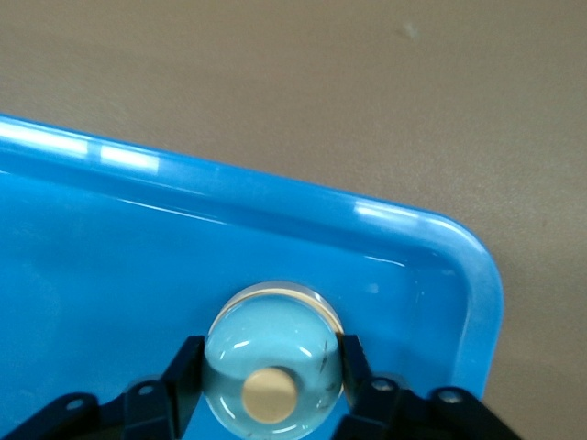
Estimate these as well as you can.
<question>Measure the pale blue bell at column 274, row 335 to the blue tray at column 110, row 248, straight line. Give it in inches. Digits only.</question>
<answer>3.6</answer>
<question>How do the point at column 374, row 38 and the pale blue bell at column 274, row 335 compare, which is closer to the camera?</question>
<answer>pale blue bell at column 274, row 335</answer>
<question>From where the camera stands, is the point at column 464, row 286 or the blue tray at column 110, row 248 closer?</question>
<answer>point at column 464, row 286</answer>
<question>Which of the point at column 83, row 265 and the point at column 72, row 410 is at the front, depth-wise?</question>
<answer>point at column 72, row 410</answer>
